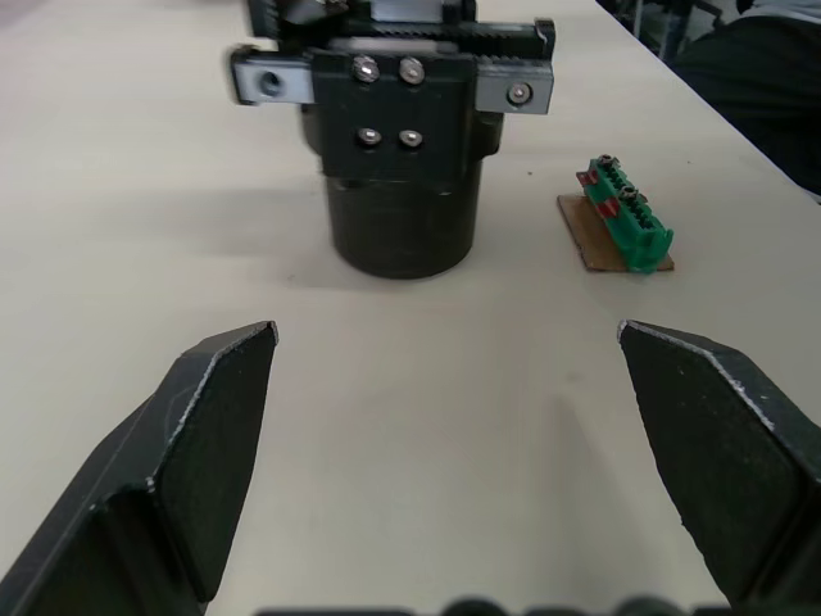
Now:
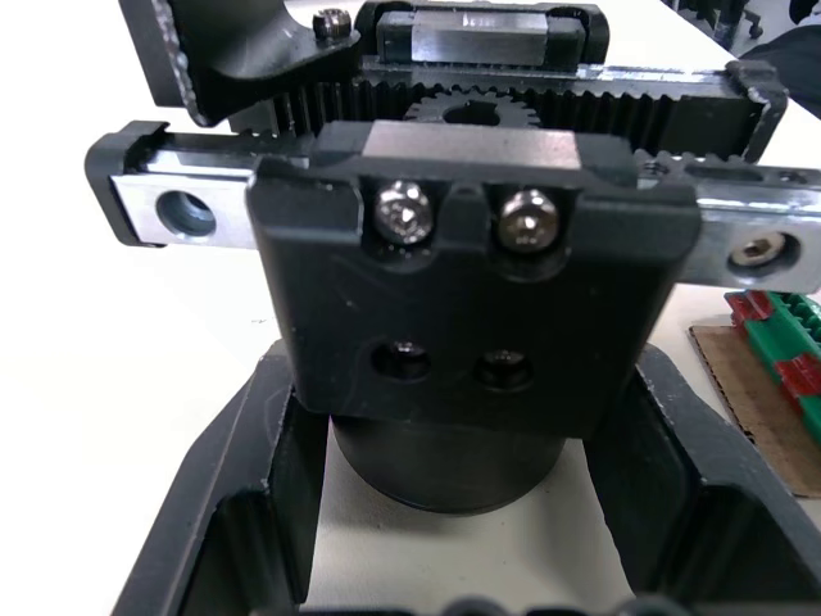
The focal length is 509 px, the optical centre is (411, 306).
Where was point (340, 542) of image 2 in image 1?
[339, 295]
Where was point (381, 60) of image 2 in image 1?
[358, 19]
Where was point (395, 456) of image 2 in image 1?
[369, 229]
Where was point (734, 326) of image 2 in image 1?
[583, 194]
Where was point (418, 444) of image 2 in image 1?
[380, 218]
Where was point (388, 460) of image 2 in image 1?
[365, 234]
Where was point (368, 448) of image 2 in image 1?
[355, 229]
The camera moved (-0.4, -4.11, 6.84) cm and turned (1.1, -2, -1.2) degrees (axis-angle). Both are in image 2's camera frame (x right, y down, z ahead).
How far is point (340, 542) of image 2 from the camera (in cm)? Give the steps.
Match in image 1: (339, 295)
Lens distortion: small
Without the rotation = (339, 295) rotated by (-1.1, 2, 1.2) degrees = (357, 303)
Shift in y = 303 - 542 = -239 px
Pixels from centre = 303 - 306 = -3 px
Depth = (focal length · move down - pixels from centre · move ahead) / shift = (509 · (-4.11) - (-3) · 6.84) / (-239) = (-2091.99 - (-20.52)) / (-239) = -2071.47 / (-239) = 8.7 cm
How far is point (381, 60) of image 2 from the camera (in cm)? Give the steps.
Match in image 1: (358, 19)
Lens distortion: small
Without the rotation = (358, 19) rotated by (-1.1, 2, 1.2) degrees = (382, 32)
Shift in y = 32 - 60 = -28 px
Pixels from centre = 32 - 306 = -274 px
Depth = (focal length · move down - pixels from centre · move ahead) / shift = (509 · (-4.11) - (-274) · 6.84) / (-28) = (-2091.99 - (-1874.16)) / (-28) = -217.83 / (-28) = 7.8 cm
